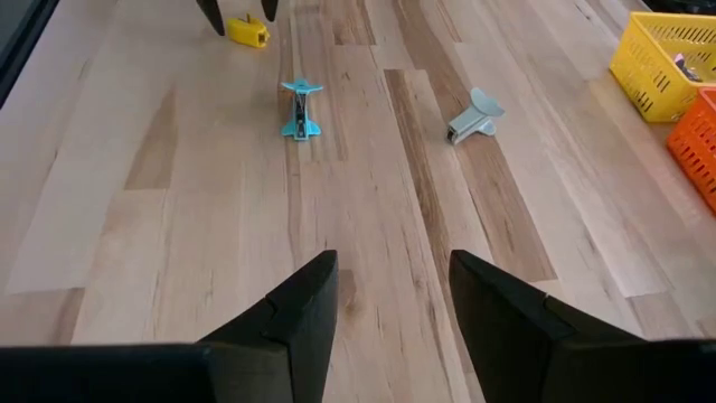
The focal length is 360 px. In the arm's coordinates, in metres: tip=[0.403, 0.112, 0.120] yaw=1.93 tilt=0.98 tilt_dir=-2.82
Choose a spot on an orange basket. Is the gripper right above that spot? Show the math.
Orange basket: pixel (691, 139)
Where the gripper would land: (372, 357)
Error right in the picture ≈ 0.285 m
Error up in the picture ≈ 0.184 m
Picture right, in the arm's axes = (cos(yaw), sin(yaw)) = (cos(1.93), sin(1.93)) = (-0.352, 0.936)
Picture up, in the arm's axes = (-sin(yaw), cos(yaw)) = (-0.936, -0.352)
Move = error right × picture right + error up × picture up = 0.285 × (-0.352, 0.936) + 0.184 × (-0.936, -0.352) = (-0.273, 0.202) m
Target = tip + move = (0.403, 0.112) + (-0.273, 0.202) = (0.130, 0.314) m
Distance to move = √((-0.273)² + 0.202²) = 0.340 m
Lined up (within 0.02 m)? 0.340 ≥ 0.02, so no
